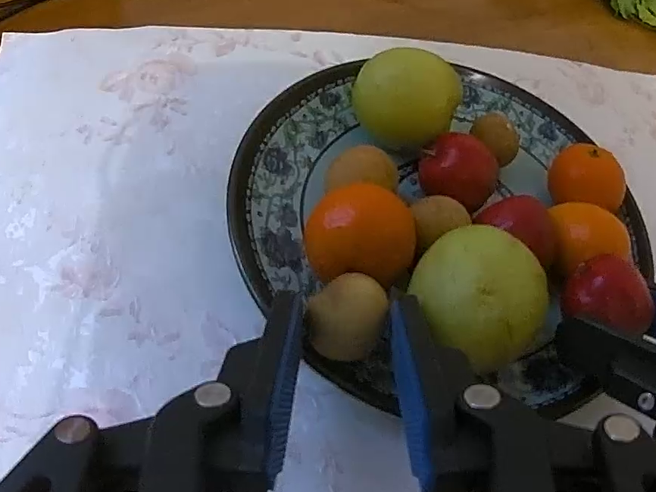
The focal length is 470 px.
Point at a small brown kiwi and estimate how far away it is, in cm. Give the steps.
Pixel: (348, 314)
Edge pixels: (340, 362), (353, 272)
Span in the image = √((353 - 340)² + (362 - 272)²) = 91 px
True span ≈ 2.5 cm
Depth = focal length × true span / span in the image = 470 × 2.5 / 91 = 12.9 cm
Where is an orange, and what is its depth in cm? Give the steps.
Pixel: (360, 235)
Edge pixels: (305, 228), (416, 238)
Span in the image = √((416 - 305)² + (238 - 228)²) = 111 px
True span ≈ 3.4 cm
Depth = focal length × true span / span in the image = 470 × 3.4 / 111 = 14.4 cm
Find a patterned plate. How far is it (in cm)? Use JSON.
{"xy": [254, 193], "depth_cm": 16.5}
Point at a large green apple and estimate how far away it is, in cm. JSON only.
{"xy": [479, 297], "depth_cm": 11.6}
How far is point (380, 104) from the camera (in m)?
0.179
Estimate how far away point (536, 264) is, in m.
0.125
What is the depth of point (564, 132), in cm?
21.4
